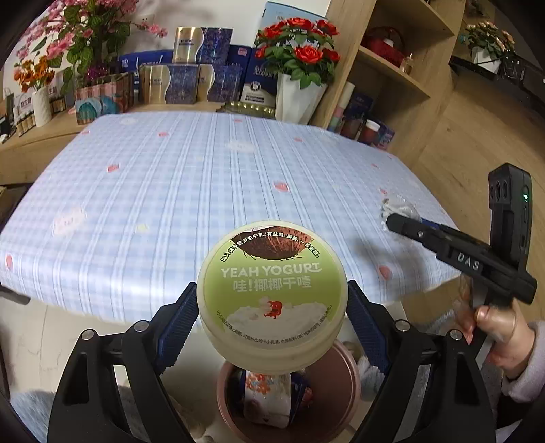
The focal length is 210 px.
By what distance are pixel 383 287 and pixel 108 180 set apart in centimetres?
48.5

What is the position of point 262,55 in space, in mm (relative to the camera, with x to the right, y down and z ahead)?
(-30, -575, 534)

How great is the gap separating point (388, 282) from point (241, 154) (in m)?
0.369

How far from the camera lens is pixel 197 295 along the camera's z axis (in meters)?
0.098

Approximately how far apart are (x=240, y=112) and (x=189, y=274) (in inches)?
25.62

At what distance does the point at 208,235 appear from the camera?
0.260 meters

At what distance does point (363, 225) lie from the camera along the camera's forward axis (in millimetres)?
359

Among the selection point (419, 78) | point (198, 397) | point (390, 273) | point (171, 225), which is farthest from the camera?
point (419, 78)

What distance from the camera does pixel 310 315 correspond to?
0.299ft

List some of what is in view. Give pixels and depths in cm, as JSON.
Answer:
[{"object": "round yogurt tub", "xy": [272, 292], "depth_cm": 9.9}, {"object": "pink bin", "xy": [337, 385], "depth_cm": 33.7}, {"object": "blue checked tablecloth", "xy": [191, 184], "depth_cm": 31.8}, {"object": "wrapper", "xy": [396, 206], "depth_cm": 18.7}]

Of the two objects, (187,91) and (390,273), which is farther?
(187,91)

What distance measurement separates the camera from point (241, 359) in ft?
0.283

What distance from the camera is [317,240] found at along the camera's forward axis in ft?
0.398

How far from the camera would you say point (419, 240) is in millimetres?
159

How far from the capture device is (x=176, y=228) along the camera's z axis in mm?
255

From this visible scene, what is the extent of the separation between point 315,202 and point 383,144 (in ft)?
2.425

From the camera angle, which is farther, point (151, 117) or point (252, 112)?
point (252, 112)

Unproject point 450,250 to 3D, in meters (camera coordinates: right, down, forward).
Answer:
(0.140, 0.019, 0.119)
